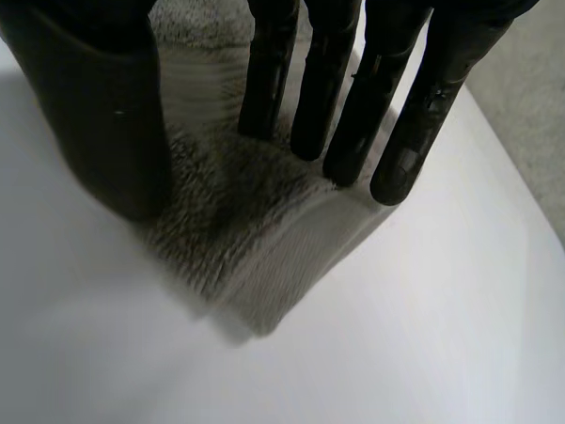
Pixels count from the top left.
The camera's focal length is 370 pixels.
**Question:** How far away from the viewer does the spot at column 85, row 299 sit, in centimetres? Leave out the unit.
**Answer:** 9.8

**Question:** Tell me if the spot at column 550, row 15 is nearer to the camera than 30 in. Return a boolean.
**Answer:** true

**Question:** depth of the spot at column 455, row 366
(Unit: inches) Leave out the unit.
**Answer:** 8.4

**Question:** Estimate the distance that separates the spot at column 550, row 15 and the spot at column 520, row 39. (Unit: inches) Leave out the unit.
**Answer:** 1.5

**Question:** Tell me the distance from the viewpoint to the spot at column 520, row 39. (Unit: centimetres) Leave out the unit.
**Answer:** 52.7

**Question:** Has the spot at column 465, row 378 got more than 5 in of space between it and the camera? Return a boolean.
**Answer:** true

